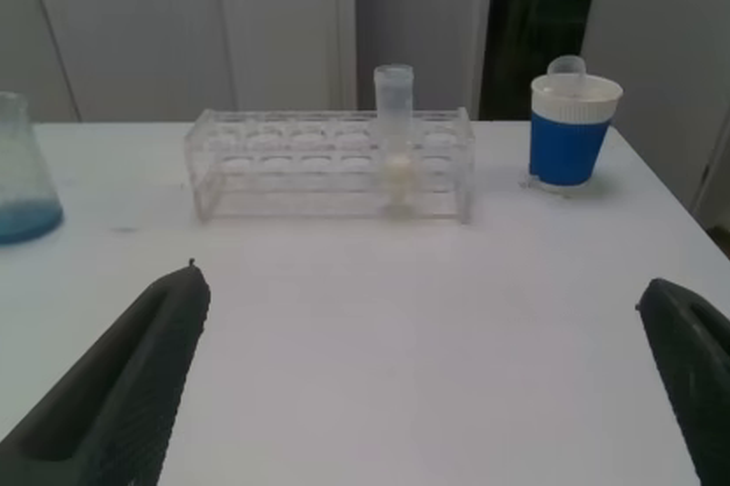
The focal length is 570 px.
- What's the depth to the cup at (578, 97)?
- 19.7in.
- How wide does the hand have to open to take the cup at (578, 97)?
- 2.7in.
